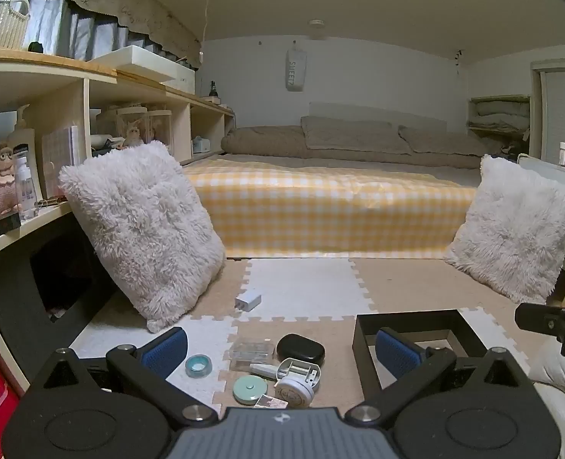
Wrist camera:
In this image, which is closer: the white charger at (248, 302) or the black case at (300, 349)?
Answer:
The black case.
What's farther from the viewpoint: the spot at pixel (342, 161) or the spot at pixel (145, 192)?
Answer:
The spot at pixel (342, 161).
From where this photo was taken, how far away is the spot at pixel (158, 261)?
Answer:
19.8 in.
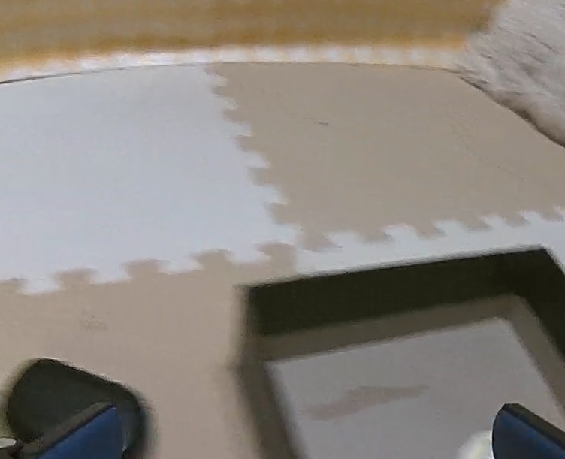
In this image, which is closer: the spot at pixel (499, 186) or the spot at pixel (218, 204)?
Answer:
The spot at pixel (218, 204).
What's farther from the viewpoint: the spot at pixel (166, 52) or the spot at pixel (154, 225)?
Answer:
The spot at pixel (166, 52).
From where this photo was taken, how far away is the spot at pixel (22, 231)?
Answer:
14.7 in.
